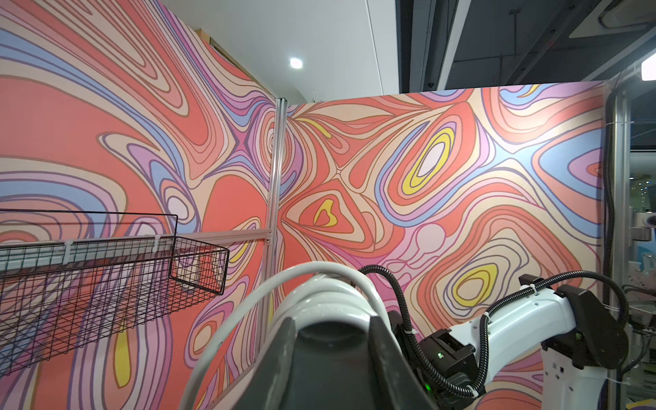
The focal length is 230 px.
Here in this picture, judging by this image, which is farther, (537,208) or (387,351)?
(537,208)

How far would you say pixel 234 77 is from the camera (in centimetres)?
72.2

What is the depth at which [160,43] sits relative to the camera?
20.19 inches

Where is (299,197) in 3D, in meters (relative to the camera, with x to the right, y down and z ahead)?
(-0.115, -0.016, 0.894)

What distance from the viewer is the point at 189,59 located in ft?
1.892

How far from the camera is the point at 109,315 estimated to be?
439mm

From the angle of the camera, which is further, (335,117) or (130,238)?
(335,117)

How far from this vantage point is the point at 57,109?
366mm

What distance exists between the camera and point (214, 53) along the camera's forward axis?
0.648 metres

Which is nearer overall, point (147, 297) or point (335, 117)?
point (147, 297)

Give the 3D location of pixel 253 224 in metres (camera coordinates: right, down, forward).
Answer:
(-0.275, 0.076, 0.830)

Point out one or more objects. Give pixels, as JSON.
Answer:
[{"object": "white cord", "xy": [311, 269]}]

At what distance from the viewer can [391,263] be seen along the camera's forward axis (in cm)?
76.6

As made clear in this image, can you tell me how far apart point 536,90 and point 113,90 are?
106.2cm

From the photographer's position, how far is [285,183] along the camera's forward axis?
3.021ft

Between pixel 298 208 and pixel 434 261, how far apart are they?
1.664 feet

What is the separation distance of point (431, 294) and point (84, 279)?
0.834 meters

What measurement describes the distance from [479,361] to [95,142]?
0.709 m
